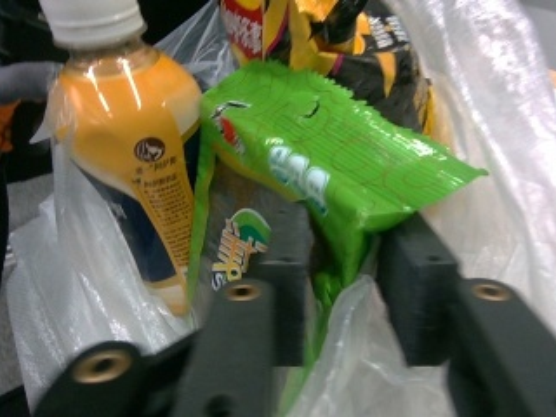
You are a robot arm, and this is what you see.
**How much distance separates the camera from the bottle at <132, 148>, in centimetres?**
14.5 centimetres

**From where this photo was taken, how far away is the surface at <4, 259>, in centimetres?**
36.1 centimetres

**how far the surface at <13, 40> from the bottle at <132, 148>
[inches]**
5.9 inches

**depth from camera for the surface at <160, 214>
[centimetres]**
17.1 centimetres

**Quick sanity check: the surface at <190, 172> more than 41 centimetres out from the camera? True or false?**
false

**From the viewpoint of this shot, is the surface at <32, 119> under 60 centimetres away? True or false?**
true

